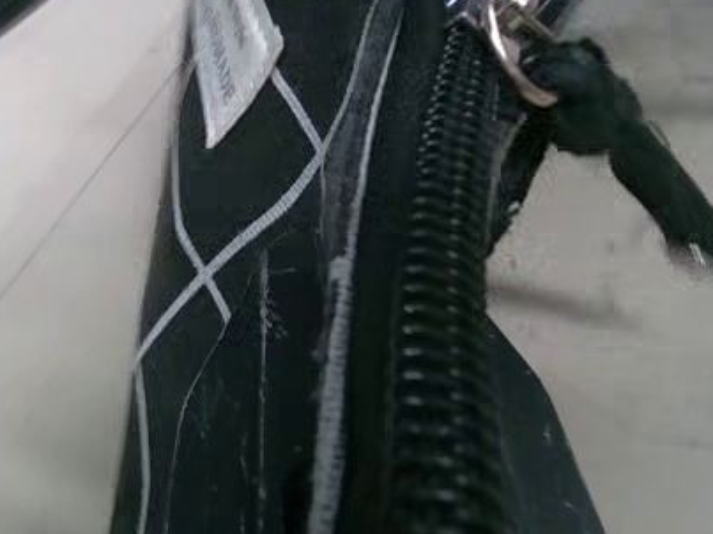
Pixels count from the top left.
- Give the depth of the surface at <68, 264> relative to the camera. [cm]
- about 18.8 centimeters
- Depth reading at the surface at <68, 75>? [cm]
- about 24.5 centimeters
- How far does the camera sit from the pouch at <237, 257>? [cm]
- about 11.6 centimeters
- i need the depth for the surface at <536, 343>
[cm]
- about 13.6 centimeters
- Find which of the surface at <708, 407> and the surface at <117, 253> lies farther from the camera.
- the surface at <117, 253>
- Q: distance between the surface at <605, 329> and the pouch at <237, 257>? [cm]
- about 6.8 centimeters
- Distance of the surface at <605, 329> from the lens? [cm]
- about 13.3 centimeters
